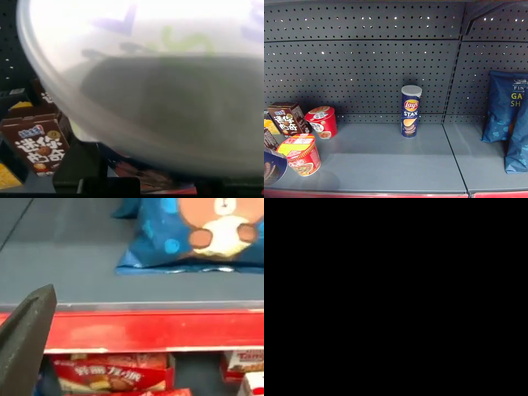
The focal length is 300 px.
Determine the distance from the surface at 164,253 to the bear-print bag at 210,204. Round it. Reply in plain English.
About 0.06m, straight-line.
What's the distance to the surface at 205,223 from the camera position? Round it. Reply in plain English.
The camera is 0.27m from the surface at 205,223.
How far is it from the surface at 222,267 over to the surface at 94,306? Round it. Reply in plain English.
I'd say 0.14m.
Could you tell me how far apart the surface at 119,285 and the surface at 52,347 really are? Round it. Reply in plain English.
Estimated: 0.09m.
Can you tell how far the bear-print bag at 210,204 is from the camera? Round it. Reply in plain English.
It's about 0.26m away.
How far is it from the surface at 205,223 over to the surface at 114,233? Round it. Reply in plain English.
Close to 0.15m.
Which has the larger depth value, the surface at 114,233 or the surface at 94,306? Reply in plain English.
The surface at 114,233 is the more distant one.
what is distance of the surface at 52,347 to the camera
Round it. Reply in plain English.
The depth is 0.29m.
